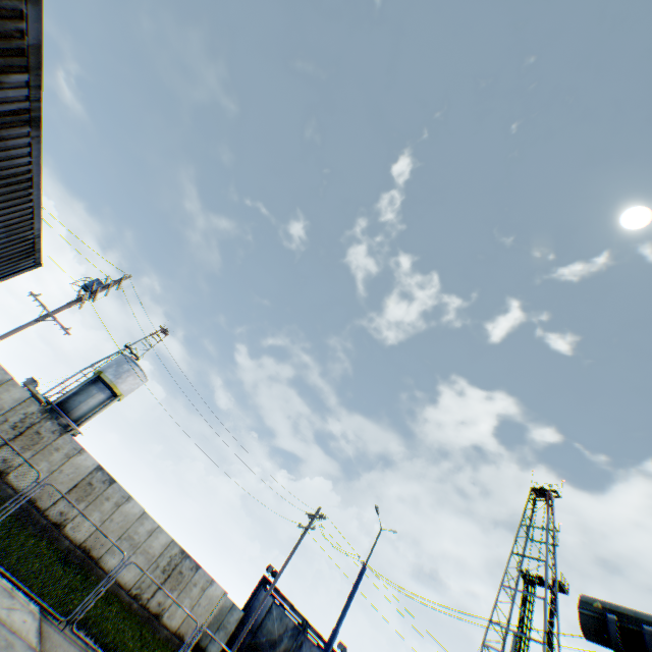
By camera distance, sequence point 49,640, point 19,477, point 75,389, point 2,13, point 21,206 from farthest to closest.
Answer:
point 75,389
point 19,477
point 49,640
point 21,206
point 2,13

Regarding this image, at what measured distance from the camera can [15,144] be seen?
20.1ft

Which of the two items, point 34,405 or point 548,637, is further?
point 548,637

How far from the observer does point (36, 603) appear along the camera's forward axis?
9.62m

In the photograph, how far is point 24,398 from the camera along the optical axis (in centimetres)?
1647

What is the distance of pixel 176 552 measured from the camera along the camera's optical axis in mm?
19016

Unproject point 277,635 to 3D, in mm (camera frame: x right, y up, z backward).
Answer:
(-3655, -23355, -24625)

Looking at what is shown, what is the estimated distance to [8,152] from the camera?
20.3 ft

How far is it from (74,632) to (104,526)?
7281 millimetres

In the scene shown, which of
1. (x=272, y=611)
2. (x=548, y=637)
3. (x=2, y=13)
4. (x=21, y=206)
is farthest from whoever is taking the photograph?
(x=548, y=637)

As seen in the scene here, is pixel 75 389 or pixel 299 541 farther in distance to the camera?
pixel 75 389

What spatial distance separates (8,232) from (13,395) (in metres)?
12.2

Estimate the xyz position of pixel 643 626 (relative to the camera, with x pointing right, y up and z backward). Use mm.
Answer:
(6076, -5745, -6242)

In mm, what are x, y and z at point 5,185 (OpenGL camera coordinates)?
(-6830, 2986, -6949)

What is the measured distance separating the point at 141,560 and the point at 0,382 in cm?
1182

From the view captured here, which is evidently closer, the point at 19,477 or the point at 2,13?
the point at 2,13

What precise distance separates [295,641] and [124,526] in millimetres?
17915

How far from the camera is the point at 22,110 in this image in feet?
18.5

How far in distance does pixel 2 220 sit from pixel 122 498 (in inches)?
635

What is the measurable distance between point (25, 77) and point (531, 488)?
2300 inches

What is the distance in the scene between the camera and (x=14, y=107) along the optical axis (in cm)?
547

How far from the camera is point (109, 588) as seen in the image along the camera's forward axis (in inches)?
660

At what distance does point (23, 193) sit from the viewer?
7465mm
